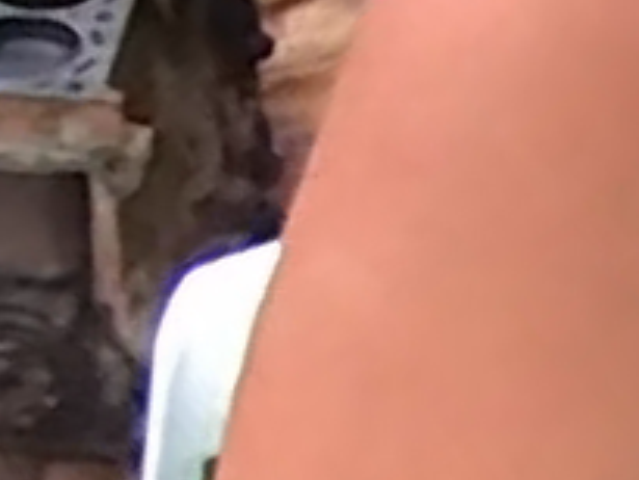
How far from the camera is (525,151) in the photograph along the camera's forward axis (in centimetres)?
27.2

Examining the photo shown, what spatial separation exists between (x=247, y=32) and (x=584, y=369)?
1110 mm

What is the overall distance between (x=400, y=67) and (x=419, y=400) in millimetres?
46

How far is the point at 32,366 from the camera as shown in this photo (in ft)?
3.709

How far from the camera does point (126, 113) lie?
3.487ft

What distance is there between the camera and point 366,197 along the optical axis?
28.2 cm

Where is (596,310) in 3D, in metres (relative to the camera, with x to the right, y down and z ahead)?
(0.037, 0.009, 0.275)

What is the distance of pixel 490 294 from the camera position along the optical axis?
27.6 centimetres

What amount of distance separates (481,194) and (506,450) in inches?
1.38

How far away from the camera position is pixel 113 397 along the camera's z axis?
1.140 meters

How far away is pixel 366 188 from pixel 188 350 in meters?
0.665

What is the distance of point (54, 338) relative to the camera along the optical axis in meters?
1.125

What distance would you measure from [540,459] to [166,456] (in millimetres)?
699

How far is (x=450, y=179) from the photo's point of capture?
0.276 metres

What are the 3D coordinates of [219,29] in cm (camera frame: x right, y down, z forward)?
(-6.6, -14.0, 133.3)

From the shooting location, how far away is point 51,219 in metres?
1.086

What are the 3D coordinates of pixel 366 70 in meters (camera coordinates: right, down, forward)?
(0.007, -0.024, 0.282)
